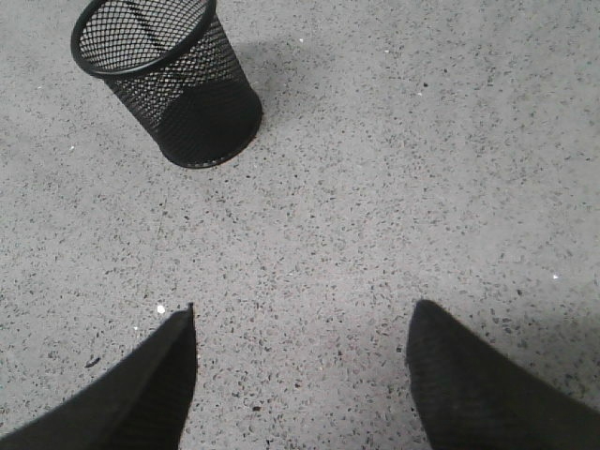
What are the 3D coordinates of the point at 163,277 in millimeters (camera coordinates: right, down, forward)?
(-88, 39, 288)

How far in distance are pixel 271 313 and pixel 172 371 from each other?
0.552 ft

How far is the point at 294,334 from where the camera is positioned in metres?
0.250

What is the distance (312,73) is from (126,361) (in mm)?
290

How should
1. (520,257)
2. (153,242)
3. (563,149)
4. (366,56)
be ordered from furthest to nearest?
1. (366,56)
2. (153,242)
3. (563,149)
4. (520,257)

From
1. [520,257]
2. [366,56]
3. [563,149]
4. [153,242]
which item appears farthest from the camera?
[366,56]

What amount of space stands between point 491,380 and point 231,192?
24.8 centimetres

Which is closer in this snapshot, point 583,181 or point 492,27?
point 583,181

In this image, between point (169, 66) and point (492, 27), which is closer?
point (169, 66)

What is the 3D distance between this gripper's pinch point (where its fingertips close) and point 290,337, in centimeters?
13.7

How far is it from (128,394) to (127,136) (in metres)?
0.315

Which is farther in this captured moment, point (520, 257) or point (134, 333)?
point (134, 333)

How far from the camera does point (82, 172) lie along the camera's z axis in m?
0.351

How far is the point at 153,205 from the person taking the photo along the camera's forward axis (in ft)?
1.043

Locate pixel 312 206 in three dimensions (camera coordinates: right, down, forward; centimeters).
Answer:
(0.6, -0.5, 28.6)

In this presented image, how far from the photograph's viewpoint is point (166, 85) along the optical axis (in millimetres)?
255

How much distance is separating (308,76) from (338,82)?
0.025 meters

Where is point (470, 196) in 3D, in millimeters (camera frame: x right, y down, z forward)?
(95, -11, 263)

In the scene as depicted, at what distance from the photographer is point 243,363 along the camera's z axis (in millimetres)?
249

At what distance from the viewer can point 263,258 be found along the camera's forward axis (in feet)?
0.909

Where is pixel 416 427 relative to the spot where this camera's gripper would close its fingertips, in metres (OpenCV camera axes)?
(0.052, 0.067, 0.098)

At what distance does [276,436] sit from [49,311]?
6.74 inches

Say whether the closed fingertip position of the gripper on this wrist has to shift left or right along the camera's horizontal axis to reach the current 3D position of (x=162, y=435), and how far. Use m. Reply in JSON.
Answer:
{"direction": "left", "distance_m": 0.027}

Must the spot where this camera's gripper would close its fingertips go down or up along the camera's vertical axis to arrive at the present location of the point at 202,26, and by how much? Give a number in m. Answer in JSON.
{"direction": "up", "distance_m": 0.132}

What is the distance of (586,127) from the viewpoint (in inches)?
10.48

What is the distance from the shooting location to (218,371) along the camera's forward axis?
0.822 ft

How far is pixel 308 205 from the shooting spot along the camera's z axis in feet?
0.942
